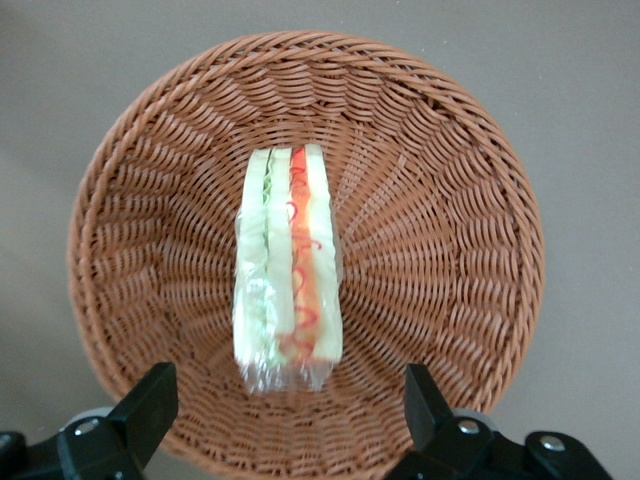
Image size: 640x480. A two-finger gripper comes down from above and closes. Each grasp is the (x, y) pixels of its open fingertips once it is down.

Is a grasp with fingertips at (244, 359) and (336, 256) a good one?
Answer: No

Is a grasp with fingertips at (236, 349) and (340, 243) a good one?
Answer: No

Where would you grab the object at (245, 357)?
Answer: [[211, 296], [363, 298]]

